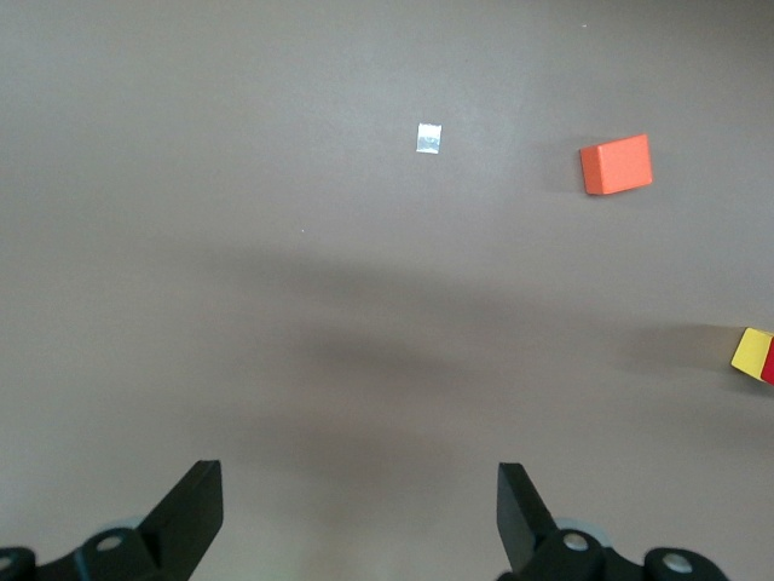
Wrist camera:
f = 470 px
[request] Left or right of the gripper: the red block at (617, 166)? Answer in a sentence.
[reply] To grasp the red block at (617, 166), the jaws have to slide right.
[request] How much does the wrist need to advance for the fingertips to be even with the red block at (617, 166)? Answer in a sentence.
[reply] Looking down the gripper's axis, the fingertips are behind the red block at (617, 166) by 31.0 cm.
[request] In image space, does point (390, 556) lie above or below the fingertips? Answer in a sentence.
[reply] In the image, point (390, 556) is below the fingertips.
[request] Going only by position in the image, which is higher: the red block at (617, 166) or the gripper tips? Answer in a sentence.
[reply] The red block at (617, 166) is higher in the image.
